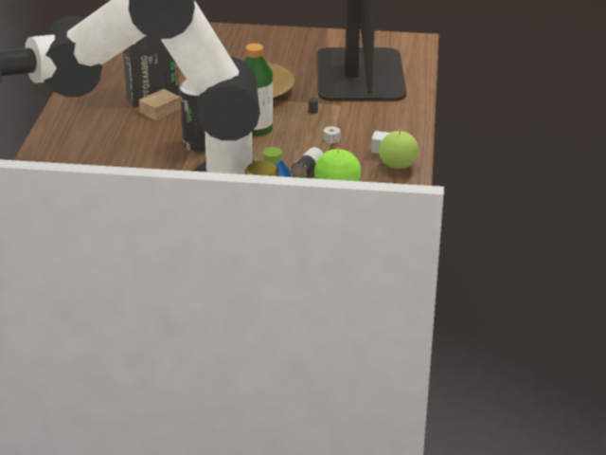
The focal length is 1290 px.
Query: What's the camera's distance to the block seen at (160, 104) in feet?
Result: Around 7.9 ft.
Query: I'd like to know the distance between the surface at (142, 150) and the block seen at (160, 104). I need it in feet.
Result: 0.4 ft or so.
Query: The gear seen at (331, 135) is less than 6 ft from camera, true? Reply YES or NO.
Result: NO
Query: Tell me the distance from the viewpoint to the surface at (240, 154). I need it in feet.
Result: 6.9 ft from the camera.
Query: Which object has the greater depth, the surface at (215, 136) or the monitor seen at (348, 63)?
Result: The monitor seen at (348, 63) is the more distant one.
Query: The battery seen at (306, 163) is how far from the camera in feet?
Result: Looks like 7.2 ft.
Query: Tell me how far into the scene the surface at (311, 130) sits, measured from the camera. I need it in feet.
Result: The camera is 7.8 ft from the surface at (311, 130).
